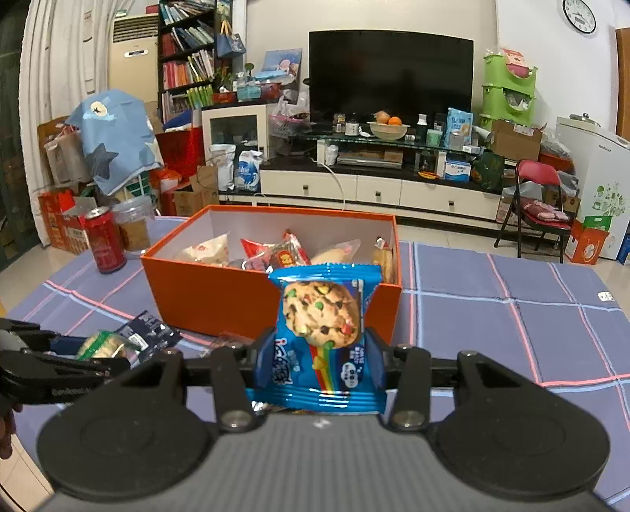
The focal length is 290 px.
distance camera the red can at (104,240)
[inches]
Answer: Close to 16.4 inches.
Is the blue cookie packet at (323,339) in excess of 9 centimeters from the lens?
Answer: Yep.
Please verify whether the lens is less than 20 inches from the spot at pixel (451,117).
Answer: Nope.
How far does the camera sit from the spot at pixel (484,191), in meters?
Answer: 1.373 meters from the camera.
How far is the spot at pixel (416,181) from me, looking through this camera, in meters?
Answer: It's about 1.454 meters away.
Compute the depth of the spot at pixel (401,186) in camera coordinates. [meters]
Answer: 1.487 meters, roughly.
